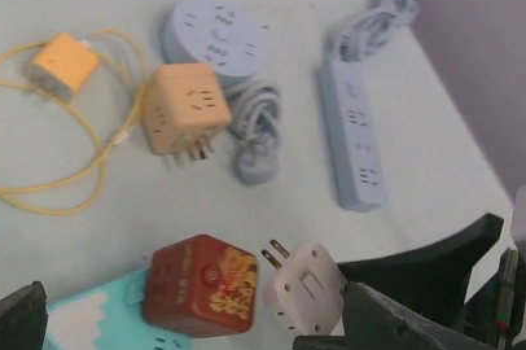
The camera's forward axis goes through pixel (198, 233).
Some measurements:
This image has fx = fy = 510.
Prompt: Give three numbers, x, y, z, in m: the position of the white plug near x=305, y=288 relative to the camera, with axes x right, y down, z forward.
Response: 0.074, 0.038, 0.351

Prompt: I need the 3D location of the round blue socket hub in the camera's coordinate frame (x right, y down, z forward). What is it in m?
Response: 0.011, -0.193, 0.483

